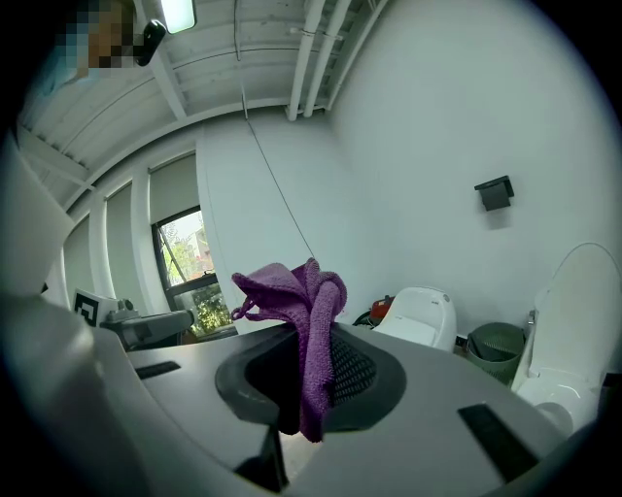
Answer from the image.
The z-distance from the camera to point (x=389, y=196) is 114.9 cm.
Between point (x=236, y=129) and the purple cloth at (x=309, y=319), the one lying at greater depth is point (x=236, y=129).
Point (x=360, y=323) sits 129.2 cm from the camera.
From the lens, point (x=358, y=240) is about 142.1 cm away.
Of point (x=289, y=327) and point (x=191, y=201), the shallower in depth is point (x=289, y=327).
